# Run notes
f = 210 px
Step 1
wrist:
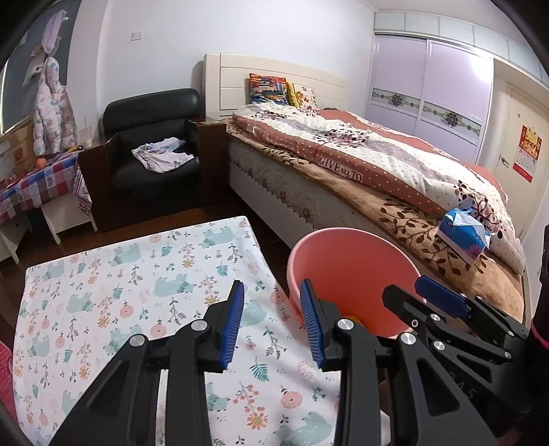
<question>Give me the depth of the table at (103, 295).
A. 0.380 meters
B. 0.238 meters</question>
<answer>B</answer>
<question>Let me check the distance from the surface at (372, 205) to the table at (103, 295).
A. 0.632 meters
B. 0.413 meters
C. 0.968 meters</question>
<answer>A</answer>
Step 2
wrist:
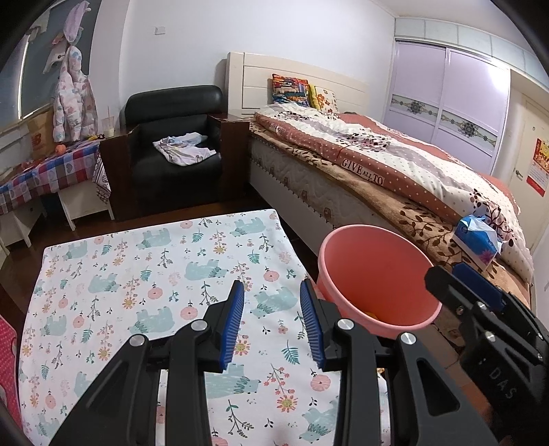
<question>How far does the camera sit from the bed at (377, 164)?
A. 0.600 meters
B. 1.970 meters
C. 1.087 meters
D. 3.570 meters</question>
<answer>A</answer>
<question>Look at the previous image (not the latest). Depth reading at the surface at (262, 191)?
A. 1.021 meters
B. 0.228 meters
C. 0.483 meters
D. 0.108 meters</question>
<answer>A</answer>
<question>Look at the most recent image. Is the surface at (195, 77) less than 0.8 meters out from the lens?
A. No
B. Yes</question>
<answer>A</answer>
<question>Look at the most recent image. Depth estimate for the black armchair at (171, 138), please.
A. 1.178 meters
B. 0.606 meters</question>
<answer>A</answer>
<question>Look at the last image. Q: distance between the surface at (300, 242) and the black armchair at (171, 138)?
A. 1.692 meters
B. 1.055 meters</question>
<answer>B</answer>
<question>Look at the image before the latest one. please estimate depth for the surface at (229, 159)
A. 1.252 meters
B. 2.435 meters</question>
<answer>A</answer>
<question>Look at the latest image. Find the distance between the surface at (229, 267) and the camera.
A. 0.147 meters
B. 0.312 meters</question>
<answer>B</answer>
